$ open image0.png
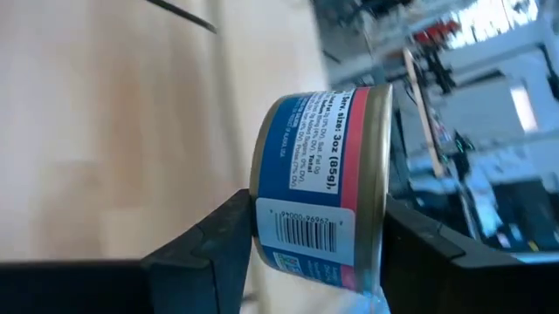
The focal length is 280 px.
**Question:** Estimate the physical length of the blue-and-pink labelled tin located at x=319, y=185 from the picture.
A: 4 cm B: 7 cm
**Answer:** B

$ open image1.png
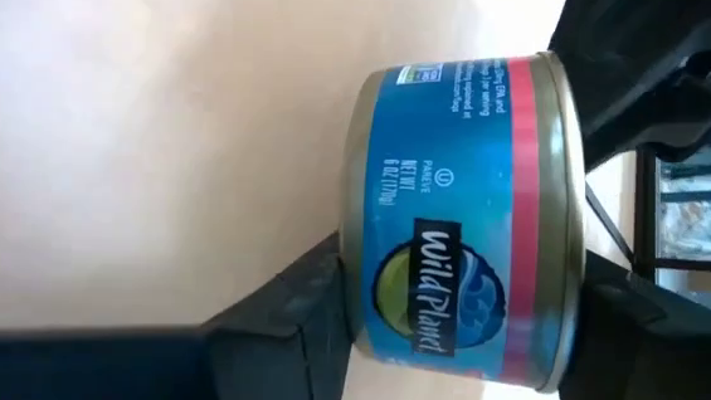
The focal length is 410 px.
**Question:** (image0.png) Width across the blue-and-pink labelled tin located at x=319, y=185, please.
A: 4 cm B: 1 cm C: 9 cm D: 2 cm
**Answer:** A

